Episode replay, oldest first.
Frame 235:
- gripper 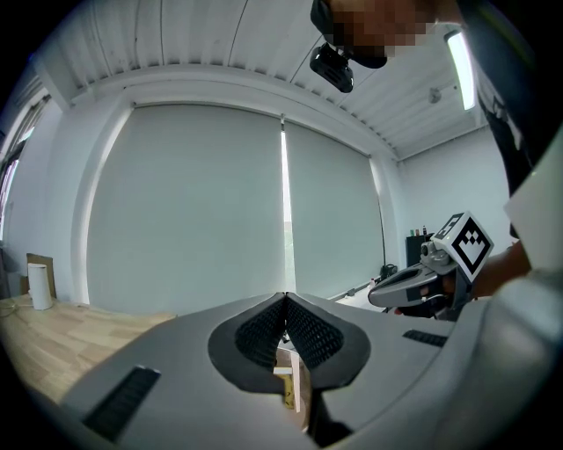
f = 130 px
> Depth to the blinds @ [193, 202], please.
35.2 inches.
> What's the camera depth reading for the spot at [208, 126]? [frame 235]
38.6 inches.
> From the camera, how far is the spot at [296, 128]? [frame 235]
54.6 inches.
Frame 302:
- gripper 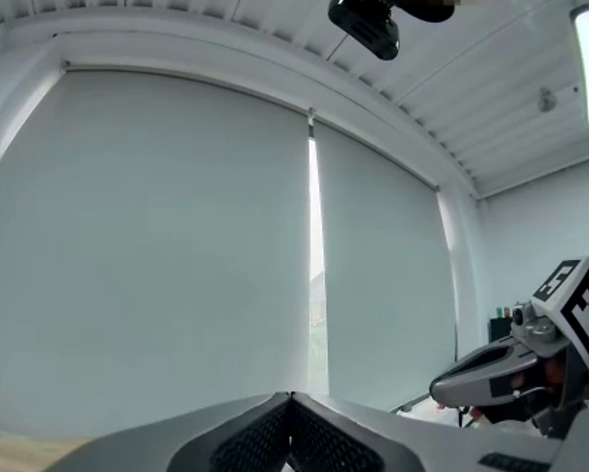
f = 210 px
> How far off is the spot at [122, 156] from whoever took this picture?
33.9 inches.
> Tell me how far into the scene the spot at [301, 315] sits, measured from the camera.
40.6 inches.
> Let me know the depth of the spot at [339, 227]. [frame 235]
56.7 inches.
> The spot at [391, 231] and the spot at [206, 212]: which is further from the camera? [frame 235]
The spot at [391, 231].
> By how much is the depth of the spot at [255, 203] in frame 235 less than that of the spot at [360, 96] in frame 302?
17.4 inches.
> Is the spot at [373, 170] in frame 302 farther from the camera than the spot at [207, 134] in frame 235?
Yes.
